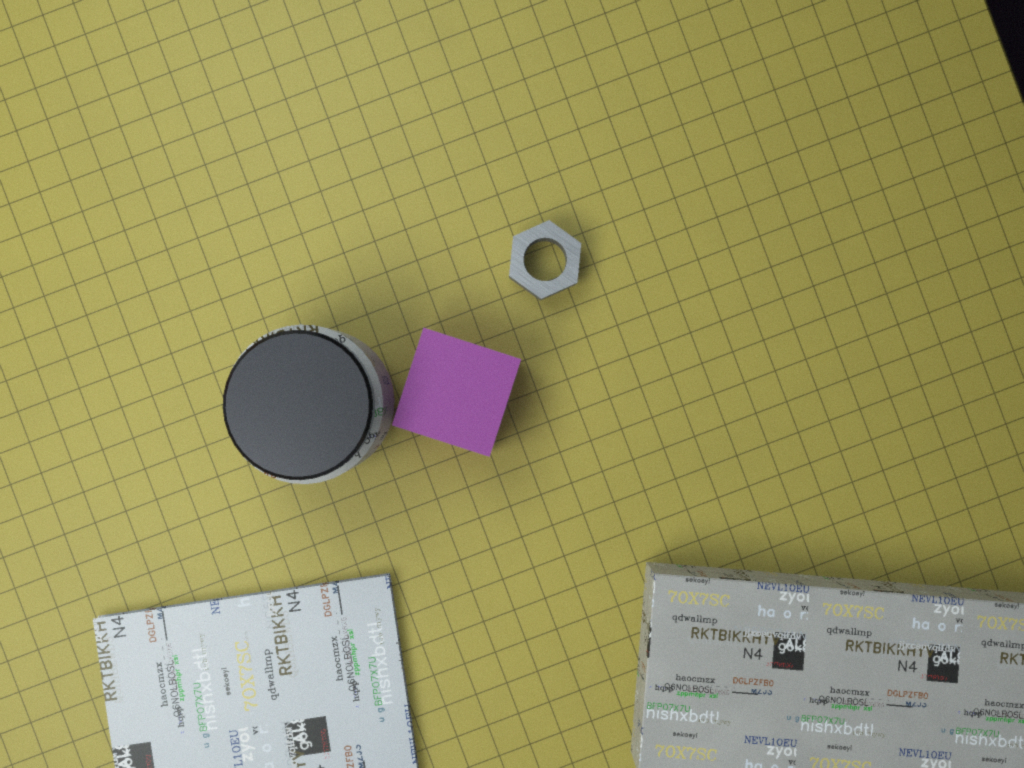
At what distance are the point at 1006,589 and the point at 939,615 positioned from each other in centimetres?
7.2

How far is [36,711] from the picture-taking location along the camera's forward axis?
0.784 m

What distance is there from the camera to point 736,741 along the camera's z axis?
2.415ft

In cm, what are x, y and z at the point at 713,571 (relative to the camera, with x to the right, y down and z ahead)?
(11.3, 10.6, 76.4)

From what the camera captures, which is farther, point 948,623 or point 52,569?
point 52,569

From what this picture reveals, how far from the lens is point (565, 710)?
30.85 inches

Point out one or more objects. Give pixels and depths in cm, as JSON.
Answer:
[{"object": "nut", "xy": [559, 240], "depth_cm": 76.2}]

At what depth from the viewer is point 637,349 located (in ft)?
2.567

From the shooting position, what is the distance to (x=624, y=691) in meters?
0.784

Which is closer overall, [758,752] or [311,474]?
[311,474]

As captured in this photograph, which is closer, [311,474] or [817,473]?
[311,474]

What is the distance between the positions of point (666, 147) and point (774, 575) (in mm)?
252

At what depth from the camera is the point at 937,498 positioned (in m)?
0.783

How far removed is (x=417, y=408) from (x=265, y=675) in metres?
0.183

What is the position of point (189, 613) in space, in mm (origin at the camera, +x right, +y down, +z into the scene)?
(-184, 131, 773)

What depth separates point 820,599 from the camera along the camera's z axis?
736 millimetres

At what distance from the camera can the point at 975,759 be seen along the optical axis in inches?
28.98

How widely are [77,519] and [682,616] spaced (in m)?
0.350
